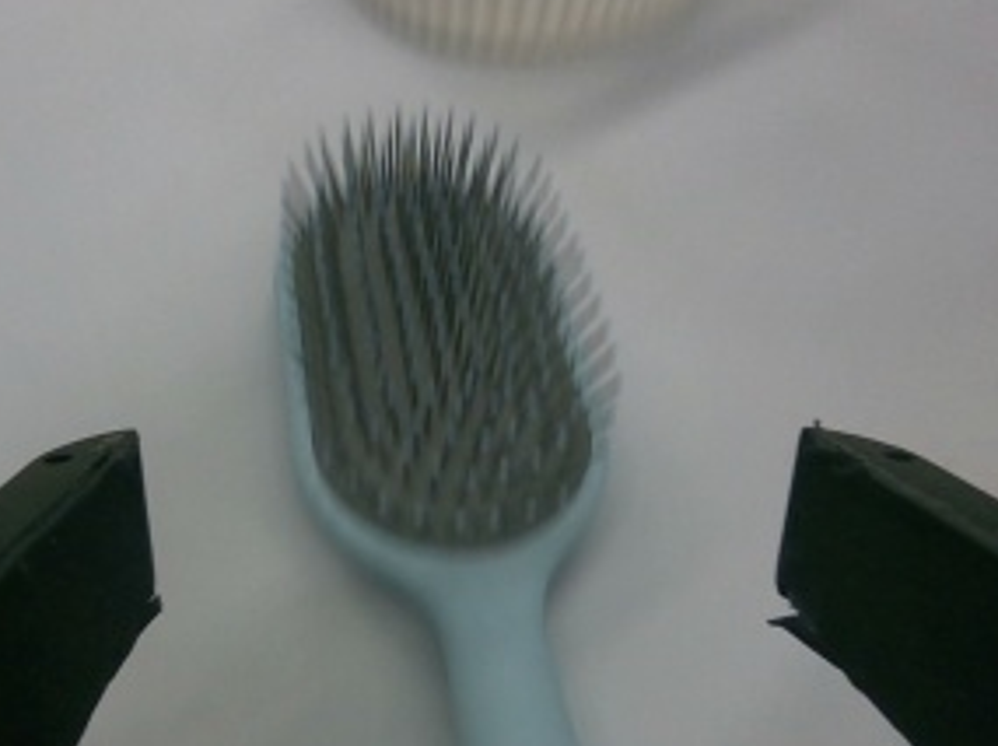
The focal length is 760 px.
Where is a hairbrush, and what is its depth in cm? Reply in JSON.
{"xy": [446, 334], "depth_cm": 19.3}
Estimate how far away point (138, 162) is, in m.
0.246
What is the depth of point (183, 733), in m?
0.159
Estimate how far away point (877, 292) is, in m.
0.222
